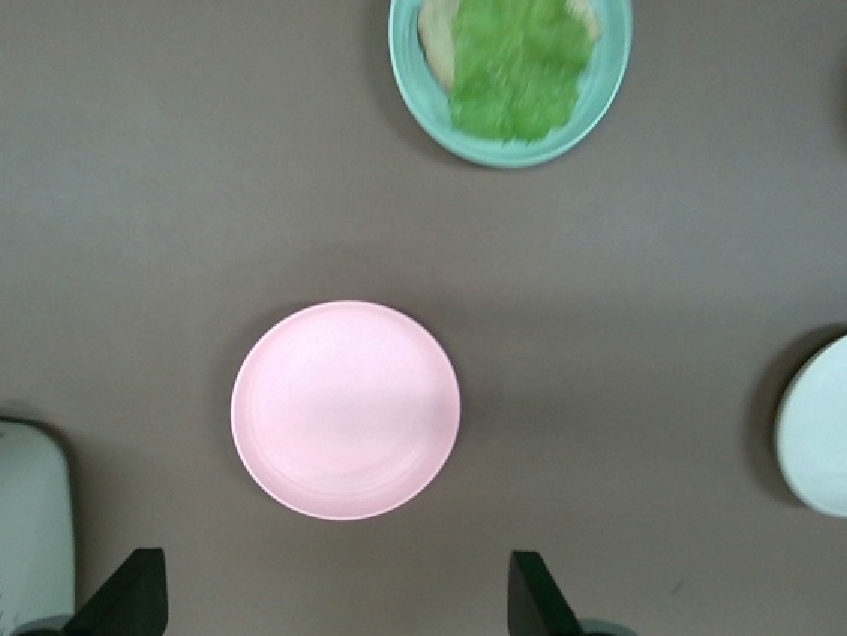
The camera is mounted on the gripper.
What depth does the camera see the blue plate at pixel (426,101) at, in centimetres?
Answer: 46.8 cm
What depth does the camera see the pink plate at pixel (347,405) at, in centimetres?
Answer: 52.1 cm
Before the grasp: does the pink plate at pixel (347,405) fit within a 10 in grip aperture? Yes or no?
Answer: yes
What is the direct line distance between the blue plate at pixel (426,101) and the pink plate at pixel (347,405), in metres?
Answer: 0.264 m
